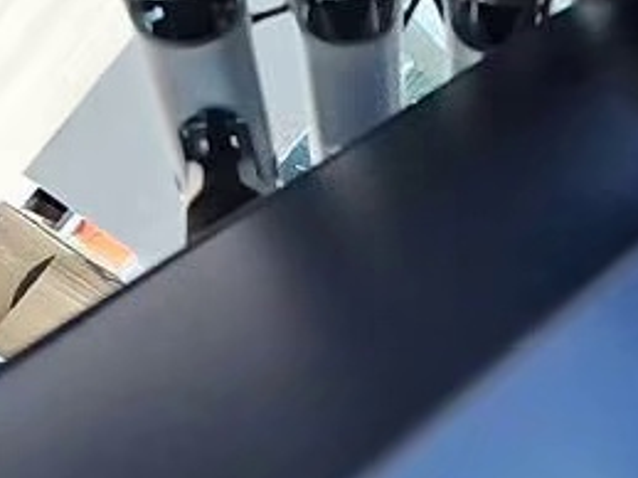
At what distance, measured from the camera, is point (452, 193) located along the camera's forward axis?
77 millimetres

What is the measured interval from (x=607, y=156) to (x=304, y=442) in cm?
4.1

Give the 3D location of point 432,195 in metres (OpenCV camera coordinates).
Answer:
(0.011, -0.004, 0.077)

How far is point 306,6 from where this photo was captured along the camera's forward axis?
122mm

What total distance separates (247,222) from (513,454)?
35 mm

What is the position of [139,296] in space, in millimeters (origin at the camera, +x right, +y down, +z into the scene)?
(-17, 6, 75)

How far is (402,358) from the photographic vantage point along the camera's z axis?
6.2cm

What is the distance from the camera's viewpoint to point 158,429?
0.205ft

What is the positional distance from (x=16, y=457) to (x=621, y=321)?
2.02 inches

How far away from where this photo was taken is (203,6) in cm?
11.0

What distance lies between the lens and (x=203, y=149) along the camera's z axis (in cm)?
12.2

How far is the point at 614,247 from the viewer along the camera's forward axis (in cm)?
6.5

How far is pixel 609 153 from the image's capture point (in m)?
0.075

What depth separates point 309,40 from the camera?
0.419ft

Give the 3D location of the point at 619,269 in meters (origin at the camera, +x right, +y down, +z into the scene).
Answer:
(0.025, 0.003, 0.063)
